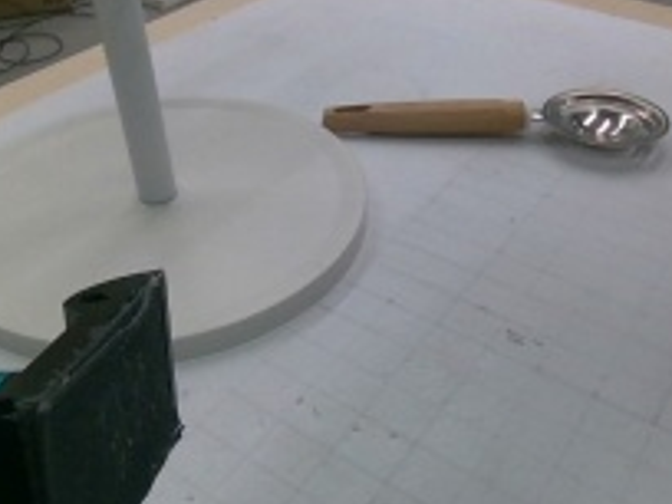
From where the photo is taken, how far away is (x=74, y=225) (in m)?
0.346

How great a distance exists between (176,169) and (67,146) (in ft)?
0.224

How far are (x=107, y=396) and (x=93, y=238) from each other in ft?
0.902

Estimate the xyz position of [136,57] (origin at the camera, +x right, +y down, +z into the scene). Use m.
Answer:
(-0.085, -0.083, 0.314)

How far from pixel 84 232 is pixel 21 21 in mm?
2097

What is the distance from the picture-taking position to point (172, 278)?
0.315 m

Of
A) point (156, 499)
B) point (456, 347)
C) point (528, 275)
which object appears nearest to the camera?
point (156, 499)

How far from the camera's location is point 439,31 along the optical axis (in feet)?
1.812

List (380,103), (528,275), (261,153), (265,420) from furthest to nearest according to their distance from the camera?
(380,103) > (261,153) > (528,275) > (265,420)

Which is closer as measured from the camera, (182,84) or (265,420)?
(265,420)

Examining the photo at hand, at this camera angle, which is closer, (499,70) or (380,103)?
(380,103)

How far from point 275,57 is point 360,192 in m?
0.193

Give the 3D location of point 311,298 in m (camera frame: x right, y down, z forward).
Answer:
(-0.011, 0.020, 0.315)

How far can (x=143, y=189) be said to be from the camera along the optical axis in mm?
354

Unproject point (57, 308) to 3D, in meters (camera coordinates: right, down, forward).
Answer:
(-0.116, 0.024, 0.302)

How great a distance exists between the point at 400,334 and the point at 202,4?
39.9cm

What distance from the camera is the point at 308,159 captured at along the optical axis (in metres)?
0.388

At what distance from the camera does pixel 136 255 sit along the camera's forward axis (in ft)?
1.075

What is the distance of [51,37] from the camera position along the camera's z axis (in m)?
2.065

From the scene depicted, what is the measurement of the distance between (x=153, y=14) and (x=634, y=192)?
2.070m

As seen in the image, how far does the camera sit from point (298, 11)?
584 mm

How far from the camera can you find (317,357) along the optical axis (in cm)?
29.1

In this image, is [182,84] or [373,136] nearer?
[373,136]
